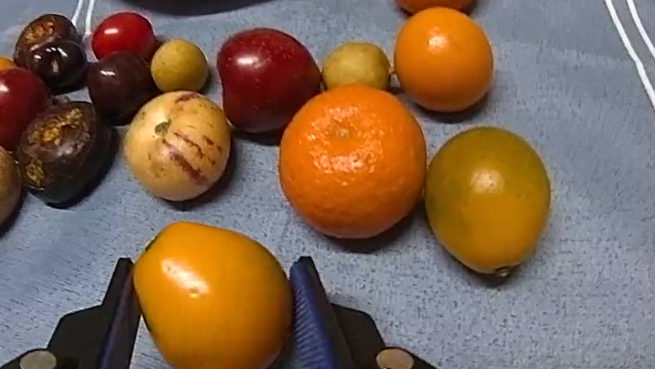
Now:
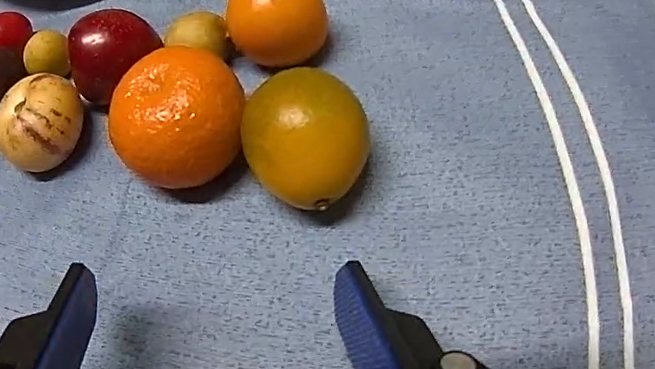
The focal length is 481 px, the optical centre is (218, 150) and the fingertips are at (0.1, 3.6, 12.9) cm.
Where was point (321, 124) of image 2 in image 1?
[517, 193]
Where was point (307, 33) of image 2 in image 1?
[477, 80]
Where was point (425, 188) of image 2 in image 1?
[583, 255]
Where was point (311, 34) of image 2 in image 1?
[480, 82]
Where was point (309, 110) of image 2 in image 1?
[507, 177]
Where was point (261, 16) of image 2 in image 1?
[436, 59]
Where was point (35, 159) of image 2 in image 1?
[177, 188]
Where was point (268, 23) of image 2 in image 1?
[441, 66]
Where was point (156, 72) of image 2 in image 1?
[344, 115]
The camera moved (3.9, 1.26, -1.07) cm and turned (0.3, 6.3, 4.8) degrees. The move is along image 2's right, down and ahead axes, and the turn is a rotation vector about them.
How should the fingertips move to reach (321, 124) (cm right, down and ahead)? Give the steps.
Same point in image 1: (517, 193)
Lens distortion: too large to triangulate
Depth: about 12.3 cm
Right of the camera = (x - centre x) * depth / focal length = (321 - 218) * 12.3 / 481 = 2.6 cm
Down from the camera = (y - centre y) * depth / focal length = (124 - 150) * 12.3 / 481 = -0.7 cm
Offset = (right, down, depth) - fingertips = (2.6, -0.7, 12.3) - (0.1, 3.6, 12.9) = (2.5, -4.3, -0.6) cm
Between the fingers? no
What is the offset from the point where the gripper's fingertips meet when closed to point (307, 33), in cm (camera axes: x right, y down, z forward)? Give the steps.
Same point in image 1: (477, 80)
Lens distortion: too large to triangulate
Depth: about 16.6 cm
Right of the camera: about 3.2 cm
Down from the camera: about -4.2 cm
Offset = (right, down, depth) - fingertips = (3.2, -4.2, 16.6) - (0.1, 3.6, 12.9) = (3.1, -7.8, 3.7) cm
Between the fingers? no
